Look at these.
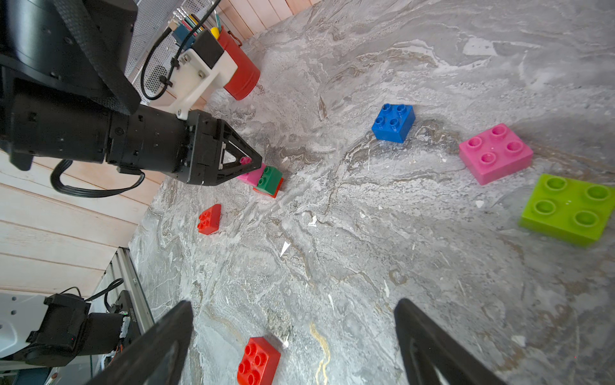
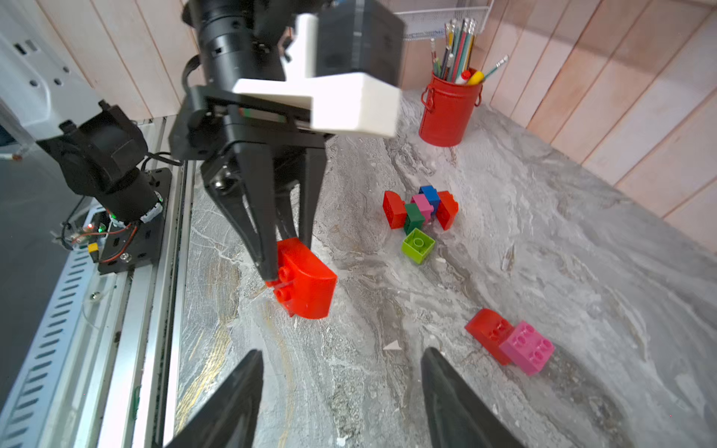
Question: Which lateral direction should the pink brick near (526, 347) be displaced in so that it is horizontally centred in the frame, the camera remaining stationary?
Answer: left

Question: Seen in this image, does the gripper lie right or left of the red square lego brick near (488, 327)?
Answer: left

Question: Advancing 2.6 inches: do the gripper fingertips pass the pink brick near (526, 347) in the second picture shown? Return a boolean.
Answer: false

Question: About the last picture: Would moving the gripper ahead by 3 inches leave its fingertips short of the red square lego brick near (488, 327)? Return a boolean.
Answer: true

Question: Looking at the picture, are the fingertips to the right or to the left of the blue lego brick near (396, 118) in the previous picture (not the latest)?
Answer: left

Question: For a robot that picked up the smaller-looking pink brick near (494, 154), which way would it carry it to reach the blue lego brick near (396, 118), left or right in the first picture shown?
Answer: left

